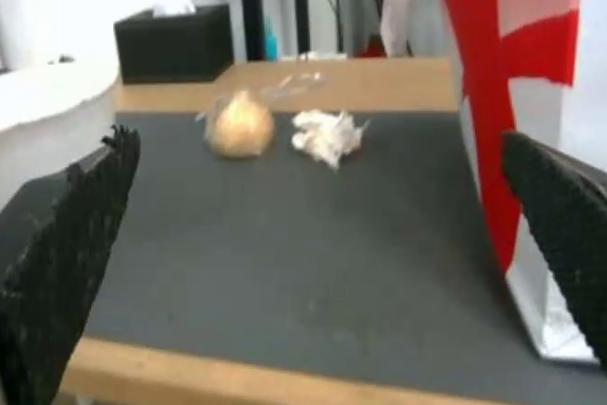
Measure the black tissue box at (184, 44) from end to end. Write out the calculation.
Real span ~ 22.3 cm
Opposite edges: (118, 49), (231, 42)
Span in pixels = sqrt((231 - 118)**2 + (49 - 42)**2) = 113 px
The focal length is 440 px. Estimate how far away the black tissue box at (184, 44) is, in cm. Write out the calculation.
Distance = focal length * real span / span in pixels = 440 * 22.3 / 113 = 86.8 cm
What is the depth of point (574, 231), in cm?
9.6
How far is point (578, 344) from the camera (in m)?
0.268
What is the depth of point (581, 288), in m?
0.094
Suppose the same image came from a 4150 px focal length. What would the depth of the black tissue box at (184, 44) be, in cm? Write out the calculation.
Distance = focal length * real span / span in pixels = 4150 * 22.3 / 113 = 819.0 cm
